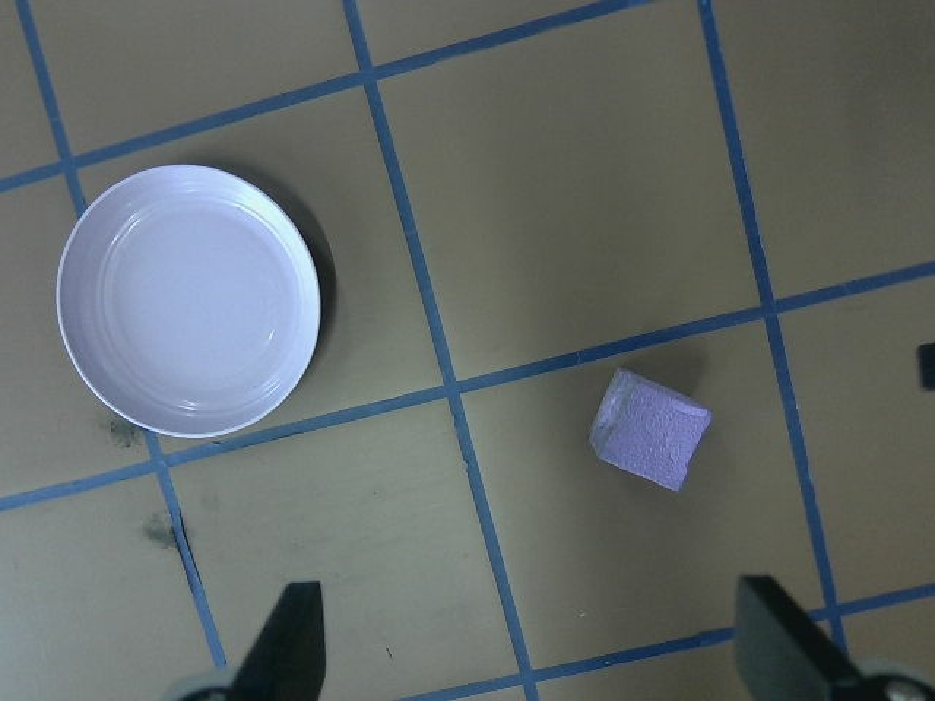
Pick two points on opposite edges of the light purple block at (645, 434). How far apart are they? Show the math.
Physical span ≈ 5.9 cm
Edge pixels: (630, 470), (666, 389)
Span in pixels = √((666 − 630)² + (470 − 389)²) = 89 px
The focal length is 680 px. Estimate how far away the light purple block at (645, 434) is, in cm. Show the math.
Depth = focal length × physical span ÷ span in pixels = 680 × 5.9 ÷ 89 = 45.1 cm
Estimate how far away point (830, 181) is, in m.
0.480
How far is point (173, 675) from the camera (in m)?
0.552
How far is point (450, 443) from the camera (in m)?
0.517
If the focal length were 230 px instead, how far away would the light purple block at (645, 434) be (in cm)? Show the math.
Depth = focal length × physical span ÷ span in pixels = 230 × 5.9 ÷ 89 = 15.2 cm
